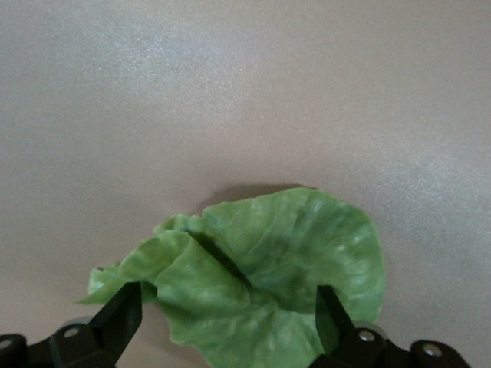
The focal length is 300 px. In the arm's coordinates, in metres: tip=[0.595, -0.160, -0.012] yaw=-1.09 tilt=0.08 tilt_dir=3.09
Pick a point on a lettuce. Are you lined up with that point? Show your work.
Lettuce: pixel (232, 272)
Spot straight below the gripper: (229, 299)
Offset right in the image ≈ 0.004 m
Offset up in the image ≈ 0.024 m
Image right, in the arm's axes = (cos(yaw), sin(yaw)) = (cos(-1.09), sin(-1.09)) = (0.462, -0.887)
Image up, in the arm's axes = (-sin(yaw), cos(yaw)) = (0.887, 0.462)
Move = offset right × image right + offset up × image up = 0.004 × (0.462, -0.887) + 0.024 × (0.887, 0.462) = (0.023, 0.008) m
Target = tip + move = (0.595, -0.160) + (0.023, 0.008) = (0.618, -0.152) m
Distance to move = √(0.023² + 0.008²) = 0.024 m
Lined up (within 0.02 m)? 0.024 ≥ 0.02, so no
